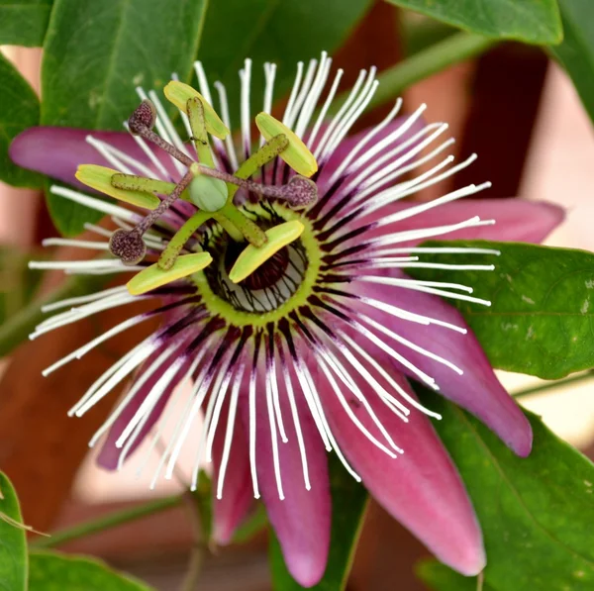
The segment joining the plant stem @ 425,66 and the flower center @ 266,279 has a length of 3 inches.
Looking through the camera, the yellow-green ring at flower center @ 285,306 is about 8 inches away.
